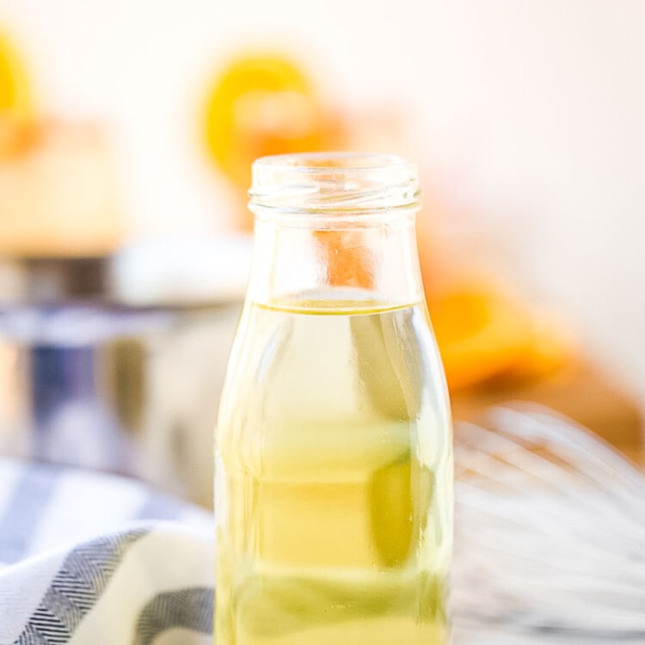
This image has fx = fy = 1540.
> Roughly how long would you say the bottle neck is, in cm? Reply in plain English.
Along its longest axis, the bottle neck measures 4.2 cm.
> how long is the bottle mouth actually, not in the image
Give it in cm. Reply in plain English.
Judging from the image, the bottle mouth is about 4.2 cm long.
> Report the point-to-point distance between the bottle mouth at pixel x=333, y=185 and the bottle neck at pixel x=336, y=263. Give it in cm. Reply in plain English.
Taking depth into account, the bottle mouth at pixel x=333, y=185 and the bottle neck at pixel x=336, y=263 are 2.1 cm apart.
